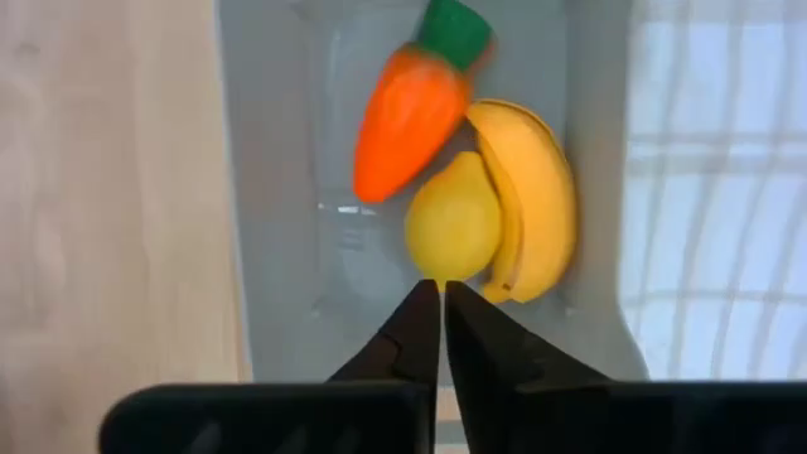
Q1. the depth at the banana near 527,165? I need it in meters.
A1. The depth is 0.165 meters.

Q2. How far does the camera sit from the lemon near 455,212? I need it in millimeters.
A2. That's 162 millimeters.

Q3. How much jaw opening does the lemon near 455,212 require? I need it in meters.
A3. 0.045 meters wide.

